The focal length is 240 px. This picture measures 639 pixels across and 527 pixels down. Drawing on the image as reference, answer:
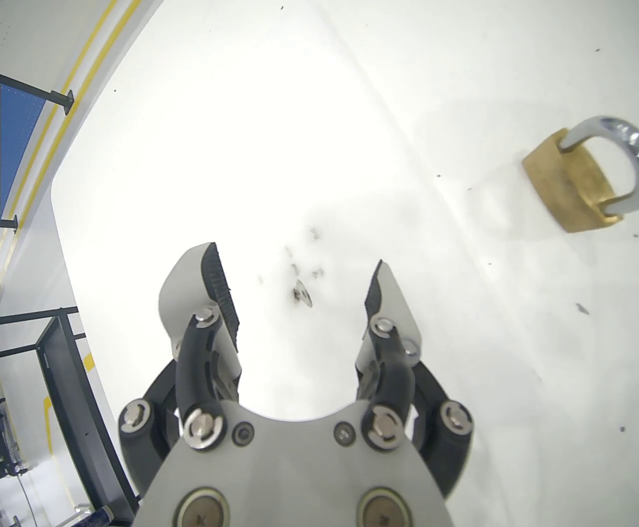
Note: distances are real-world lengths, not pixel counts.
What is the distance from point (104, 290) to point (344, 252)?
322 mm

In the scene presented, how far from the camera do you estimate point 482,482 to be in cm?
13.3

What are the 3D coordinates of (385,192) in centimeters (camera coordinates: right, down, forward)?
(5.3, -4.8, 15.3)

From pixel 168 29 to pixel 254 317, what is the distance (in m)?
0.316

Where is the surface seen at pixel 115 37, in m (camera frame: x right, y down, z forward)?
(-1.118, -1.367, 1.266)

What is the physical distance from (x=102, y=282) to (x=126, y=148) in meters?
0.173

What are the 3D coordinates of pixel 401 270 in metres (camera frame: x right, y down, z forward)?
(0.063, 0.003, 0.150)

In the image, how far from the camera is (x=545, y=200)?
117mm

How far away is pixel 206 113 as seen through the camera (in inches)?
8.51

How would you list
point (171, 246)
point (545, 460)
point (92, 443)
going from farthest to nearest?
point (92, 443)
point (171, 246)
point (545, 460)

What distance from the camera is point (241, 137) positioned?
0.200 meters

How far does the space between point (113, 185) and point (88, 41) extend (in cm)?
207.5

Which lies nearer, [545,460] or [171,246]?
[545,460]

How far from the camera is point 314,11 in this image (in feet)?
0.553

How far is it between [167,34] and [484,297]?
1.237 ft

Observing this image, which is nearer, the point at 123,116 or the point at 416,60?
the point at 416,60

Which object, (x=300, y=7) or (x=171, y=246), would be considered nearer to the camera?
(x=300, y=7)

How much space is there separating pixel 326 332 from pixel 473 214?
0.119 meters

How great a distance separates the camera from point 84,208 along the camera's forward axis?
1.046 ft

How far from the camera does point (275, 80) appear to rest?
0.606ft

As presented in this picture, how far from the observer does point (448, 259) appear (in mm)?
139

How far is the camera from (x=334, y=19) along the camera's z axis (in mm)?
163

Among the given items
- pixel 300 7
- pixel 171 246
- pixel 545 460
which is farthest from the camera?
pixel 171 246
